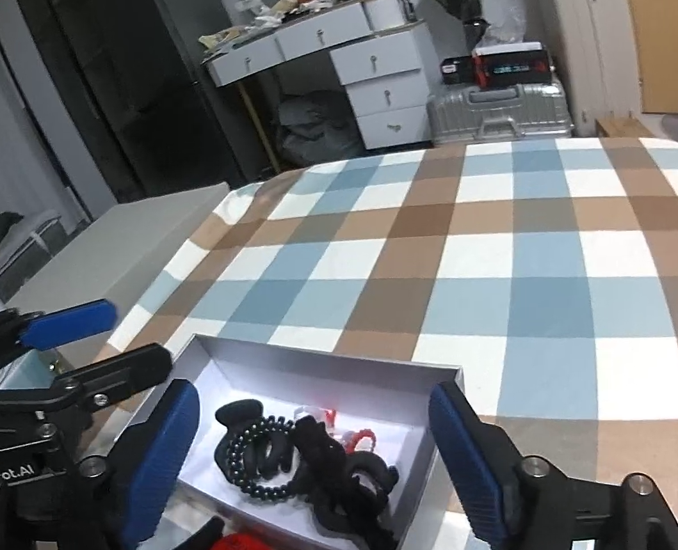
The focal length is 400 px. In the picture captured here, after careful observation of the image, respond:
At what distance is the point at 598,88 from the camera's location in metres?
1.028

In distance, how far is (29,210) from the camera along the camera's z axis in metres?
2.388

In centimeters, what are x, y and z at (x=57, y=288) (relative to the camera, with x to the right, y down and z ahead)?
(-44.5, 2.0, 51.0)

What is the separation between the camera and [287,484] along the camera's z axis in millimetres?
202

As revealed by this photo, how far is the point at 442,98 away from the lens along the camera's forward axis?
1.147 m

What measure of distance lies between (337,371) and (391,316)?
0.104 m

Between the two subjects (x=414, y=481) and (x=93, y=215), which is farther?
(x=93, y=215)

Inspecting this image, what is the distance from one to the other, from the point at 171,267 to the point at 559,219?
45.4 cm

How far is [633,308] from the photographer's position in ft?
0.730

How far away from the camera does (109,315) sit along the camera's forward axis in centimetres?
19.8

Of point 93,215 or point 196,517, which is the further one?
point 93,215

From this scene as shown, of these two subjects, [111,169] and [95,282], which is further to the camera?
[111,169]

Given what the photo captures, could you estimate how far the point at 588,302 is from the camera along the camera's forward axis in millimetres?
244

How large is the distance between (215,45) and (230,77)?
238 mm

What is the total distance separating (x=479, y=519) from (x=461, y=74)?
137.1 cm

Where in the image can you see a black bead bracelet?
(251, 452)

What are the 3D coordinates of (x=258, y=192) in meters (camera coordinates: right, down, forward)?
(-0.125, -0.129, 0.597)

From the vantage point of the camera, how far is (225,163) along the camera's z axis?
1909 millimetres
